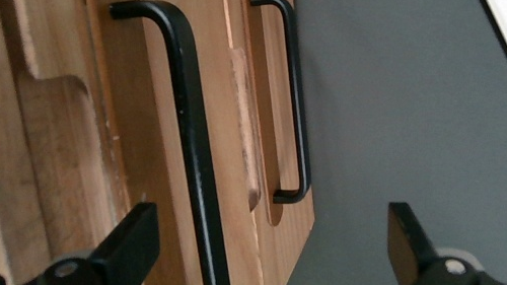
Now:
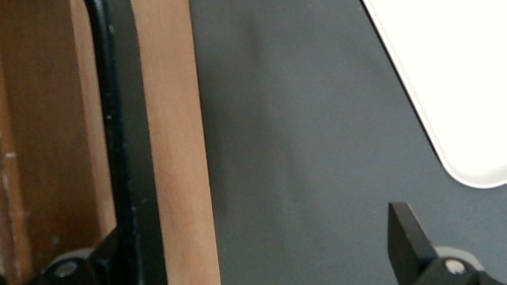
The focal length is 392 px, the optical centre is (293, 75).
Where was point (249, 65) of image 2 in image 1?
[356, 46]
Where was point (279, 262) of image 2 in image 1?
[382, 229]
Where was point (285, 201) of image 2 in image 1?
[389, 173]
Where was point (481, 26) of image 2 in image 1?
out of view
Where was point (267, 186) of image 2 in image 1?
[371, 159]
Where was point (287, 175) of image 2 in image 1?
[392, 149]
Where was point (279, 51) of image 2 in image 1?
[387, 31]
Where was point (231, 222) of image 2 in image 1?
[335, 193]
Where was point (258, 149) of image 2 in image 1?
[363, 125]
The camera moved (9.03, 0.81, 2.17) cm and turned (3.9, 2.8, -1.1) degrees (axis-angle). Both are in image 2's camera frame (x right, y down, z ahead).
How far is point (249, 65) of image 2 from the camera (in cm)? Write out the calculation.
In image 1: (356, 46)
Lens distortion: small
Corrected for the turn = (356, 46) rotated by (-3.9, -2.8, 1.1) degrees = (337, 74)
Shift in x = 337 - 249 = 88 px
Pixels from centre = 337 - 293 = 44 px
Depth = (focal length · move right - pixels from centre · move ahead) / shift = (392 · 9.03 - 44 · 2.17) / 88 = (3539.76 - 95.48) / 88 = 3444.28 / 88 = 39.1 cm
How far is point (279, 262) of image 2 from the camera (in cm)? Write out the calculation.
In image 1: (382, 229)
Lens distortion: small
Corrected for the turn = (382, 229) rotated by (-3.9, -2.8, 1.1) degrees = (361, 261)
Shift in x = 361 - 279 = 82 px
Pixels from centre = 361 - 293 = 68 px
Depth = (focal length · move right - pixels from centre · move ahead) / shift = (392 · 9.03 - 68 · 2.17) / 82 = (3539.76 - 147.56) / 82 = 3392.2 / 82 = 41.4 cm
